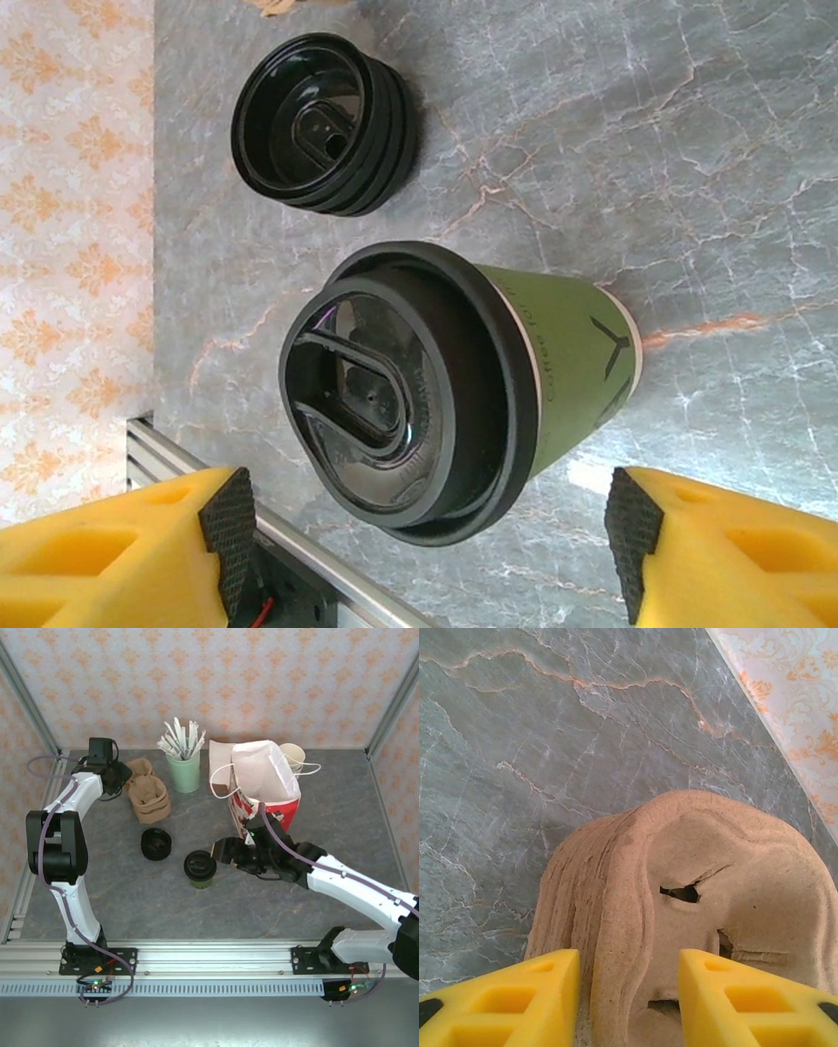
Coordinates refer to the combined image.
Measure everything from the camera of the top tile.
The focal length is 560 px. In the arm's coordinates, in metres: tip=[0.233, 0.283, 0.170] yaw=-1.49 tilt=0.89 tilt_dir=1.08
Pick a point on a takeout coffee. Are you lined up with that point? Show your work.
Takeout coffee: at (563, 359)
Going straight down, the gripper lands at: (732, 373)
Gap right in the image ≈ -0.019 m
Gap up in the image ≈ 0.012 m
Image right, in the arm's axes = (cos(yaw), sin(yaw)) = (cos(-1.49), sin(-1.49)) = (0.081, -0.997)
Image up, in the arm's axes = (-sin(yaw), cos(yaw)) = (0.997, 0.081)
Move = gap right · image right + gap up · image up = -0.019 · (0.081, -0.997) + 0.012 · (0.997, 0.081) = (0.010, 0.020) m
Target = tip + move = (0.233, 0.283) + (0.010, 0.020) = (0.243, 0.303) m
Distance to move = √(0.010² + 0.020²) = 0.022 m
Lined up (within 0.02 m)? 0.022 ≥ 0.02, so no
